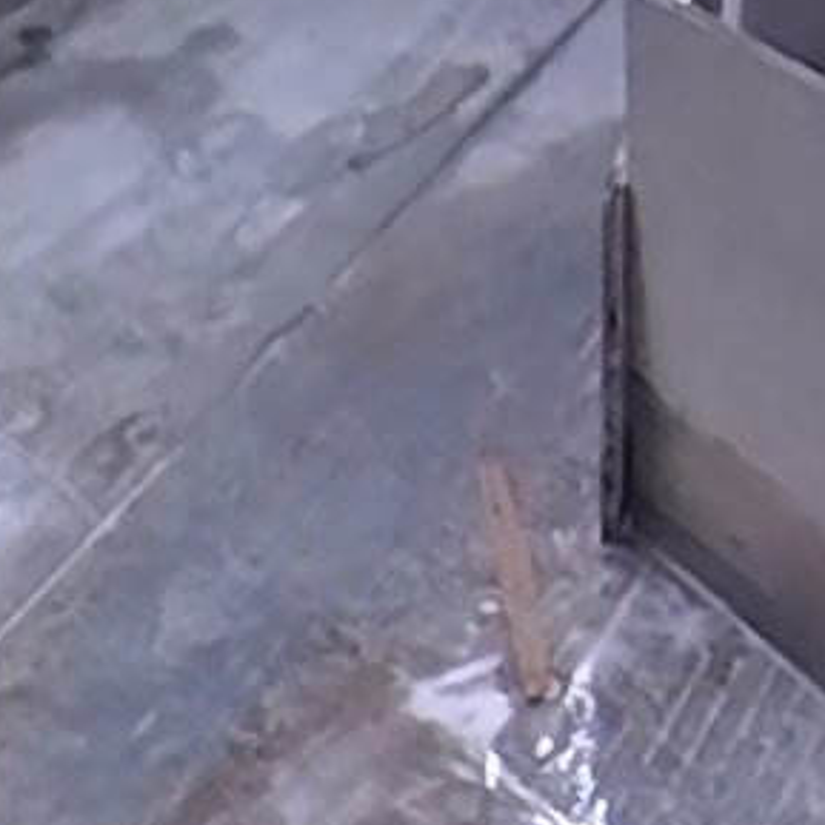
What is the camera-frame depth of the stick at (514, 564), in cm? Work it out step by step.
Edge pixels: (491, 457), (541, 701)
Physical size parallel to the image plane ≈ 24.5 cm
Size in the image = sqrt((541 - 491)^2 + (701 - 457)^2) = 249 px
Focal length ≈ 1790 px
Distance from the camera = focal length * physical size / size in the image = 1790 * 24.5 / 249 = 176.1 cm
